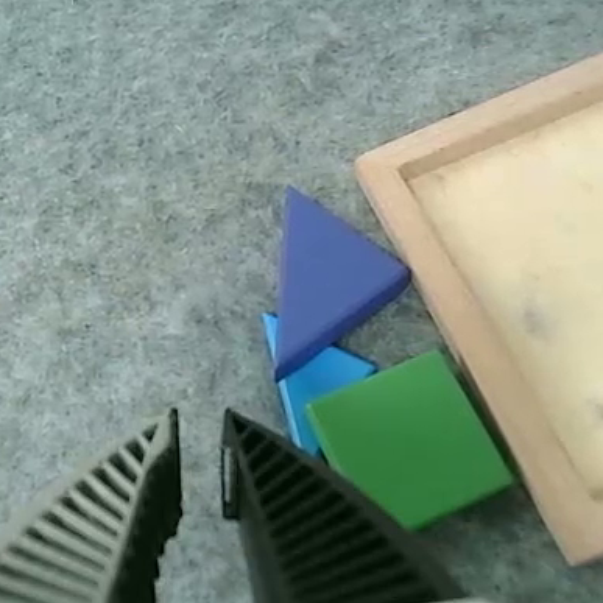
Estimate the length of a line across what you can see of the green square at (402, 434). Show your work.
True span ≈ 3.6 cm
Edge pixels: (373, 375), (444, 517)
Apparent span = √((444 − 373)² + (517 − 375)²) = 159 px
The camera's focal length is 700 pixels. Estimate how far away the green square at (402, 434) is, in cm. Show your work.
Distance = focal length × true span ÷ apparent span = 700 × 3.6 ÷ 159 = 15.8 cm
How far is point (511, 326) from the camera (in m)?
0.180
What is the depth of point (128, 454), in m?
0.114
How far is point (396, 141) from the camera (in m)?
0.214
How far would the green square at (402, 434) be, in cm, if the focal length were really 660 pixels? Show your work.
Distance = focal length × true span ÷ apparent span = 660 × 3.6 ÷ 159 = 14.9 cm
